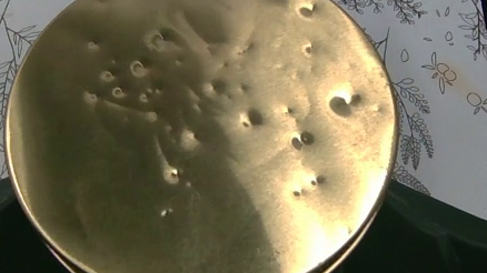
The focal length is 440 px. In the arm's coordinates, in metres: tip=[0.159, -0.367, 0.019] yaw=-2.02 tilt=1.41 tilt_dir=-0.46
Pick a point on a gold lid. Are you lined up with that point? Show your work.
Gold lid: pixel (201, 120)
Going straight down, the gripper lands at: (205, 155)
Gap right in the picture ~ -0.001 m
Gap up in the picture ~ -0.018 m (as if seen from straight overhead; perspective puts the point's pixel above the landing spot)
Picture right, in the arm's axes = (cos(yaw), sin(yaw)) = (cos(-2.02), sin(-2.02)) = (-0.434, -0.901)
Picture up, in the arm's axes = (-sin(yaw), cos(yaw)) = (0.901, -0.434)
Move = gap right * picture right + gap up * picture up = -0.001 * (-0.434, -0.901) + (-0.018) * (0.901, -0.434) = (-0.016, 0.009) m
Goal = tip + move = (0.159, -0.367) + (-0.016, 0.009) = (0.143, -0.358) m
Length of the move = sqrt((-0.016)**2 + 0.009**2) = 0.018 m
Lined up (within 0.02 m)? 0.018 < 0.02, so yes
